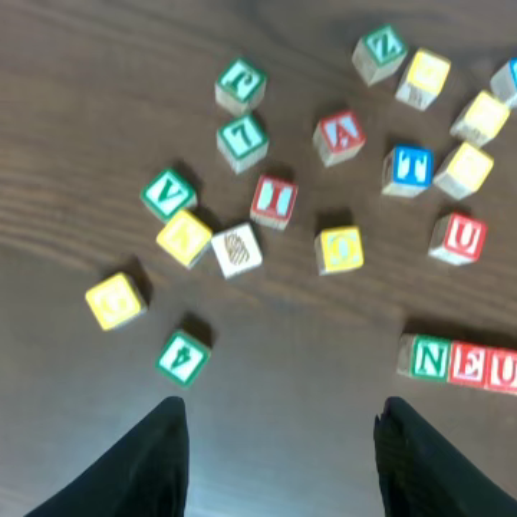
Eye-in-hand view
**Question:** If every pixel's x is replaced by the image width minus x, which side of the yellow cube at pixel (x=184, y=237) does the yellow-faced cube at pixel (x=338, y=243) land on, left or right?
**Answer:** left

**Question:** If the yellow cube at pixel (x=184, y=237) and the yellow-faced cube at pixel (x=338, y=243) got mixed up and traded places, where would the yellow-faced cube at pixel (x=338, y=243) sit relative to the yellow cube at pixel (x=184, y=237) afterward, left or right?
**Answer:** left

